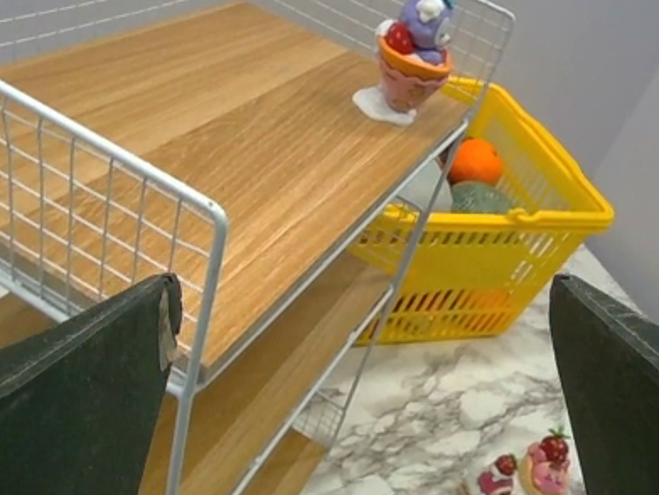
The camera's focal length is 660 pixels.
When you look at this picture and think about how far things are from the camera, which would you say is nearer, the spot at pixel (x=223, y=337) or the spot at pixel (x=627, y=149)? Tell me briefly. Going with the spot at pixel (x=223, y=337).
When you look at this picture and think about how far things are from the camera, which would you say is nearer, the spot at pixel (x=257, y=5) or the spot at pixel (x=432, y=122)? Tell me briefly. Going with the spot at pixel (x=432, y=122).
When you look at this picture and think about how far things are from the camera, which would you say is nearer, the spot at pixel (x=24, y=293) or the spot at pixel (x=634, y=21)? Tell me briefly. Going with the spot at pixel (x=24, y=293).
What is the depth value of the spot at pixel (x=187, y=138) in mm? Tell me briefly. 322 mm.
